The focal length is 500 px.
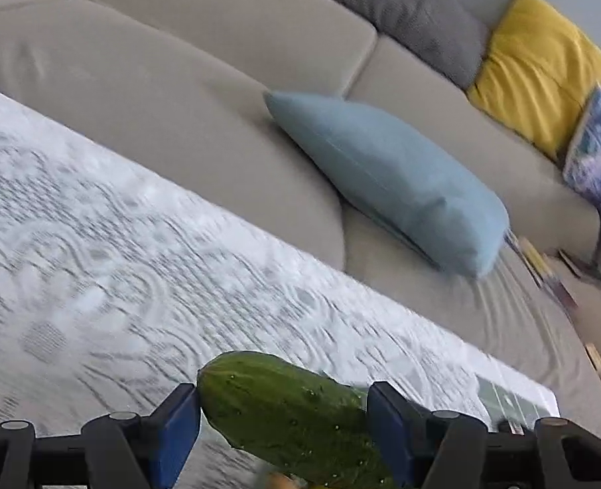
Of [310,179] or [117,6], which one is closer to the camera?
[310,179]

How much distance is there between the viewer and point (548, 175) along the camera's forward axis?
1356 mm

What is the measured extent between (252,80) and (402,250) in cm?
53.7

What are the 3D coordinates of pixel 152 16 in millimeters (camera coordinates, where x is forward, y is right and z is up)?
(1078, -355, 558)

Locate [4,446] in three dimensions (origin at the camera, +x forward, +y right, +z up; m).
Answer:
(0.080, -0.059, -0.040)

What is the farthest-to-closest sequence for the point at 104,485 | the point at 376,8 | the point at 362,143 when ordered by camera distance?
the point at 376,8
the point at 362,143
the point at 104,485

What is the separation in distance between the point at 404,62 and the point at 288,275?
0.931 metres

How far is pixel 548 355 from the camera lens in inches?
31.97

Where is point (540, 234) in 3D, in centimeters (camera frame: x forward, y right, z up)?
(141.1, 74.6, 3.9)

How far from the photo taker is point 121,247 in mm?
399

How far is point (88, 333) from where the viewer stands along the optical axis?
30.8cm

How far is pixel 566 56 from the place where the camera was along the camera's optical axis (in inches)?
48.99

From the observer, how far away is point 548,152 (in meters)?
1.376

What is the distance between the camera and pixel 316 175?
2.625 ft

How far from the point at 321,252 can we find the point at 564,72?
1.112 metres

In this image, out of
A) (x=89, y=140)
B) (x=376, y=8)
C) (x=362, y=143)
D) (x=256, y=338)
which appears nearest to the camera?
(x=256, y=338)

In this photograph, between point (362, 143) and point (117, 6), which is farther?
point (117, 6)

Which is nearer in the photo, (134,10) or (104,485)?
(104,485)

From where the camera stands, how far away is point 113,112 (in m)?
0.582

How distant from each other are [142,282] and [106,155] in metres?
0.192

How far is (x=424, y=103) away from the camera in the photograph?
4.103 ft

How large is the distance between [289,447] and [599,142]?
5.026ft

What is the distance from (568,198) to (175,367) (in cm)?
141.9
